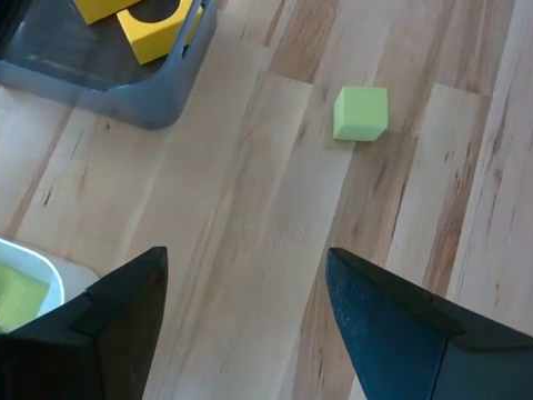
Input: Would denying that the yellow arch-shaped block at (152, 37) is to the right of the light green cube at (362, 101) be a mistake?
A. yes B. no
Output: B
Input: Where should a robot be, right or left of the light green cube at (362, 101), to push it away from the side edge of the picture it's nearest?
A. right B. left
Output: A
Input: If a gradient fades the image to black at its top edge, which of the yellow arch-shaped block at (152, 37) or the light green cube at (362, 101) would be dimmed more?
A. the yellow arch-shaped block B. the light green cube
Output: A
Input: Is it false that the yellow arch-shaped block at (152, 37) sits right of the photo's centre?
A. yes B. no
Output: A
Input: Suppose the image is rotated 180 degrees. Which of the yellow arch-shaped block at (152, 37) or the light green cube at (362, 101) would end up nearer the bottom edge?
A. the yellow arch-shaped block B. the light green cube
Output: A
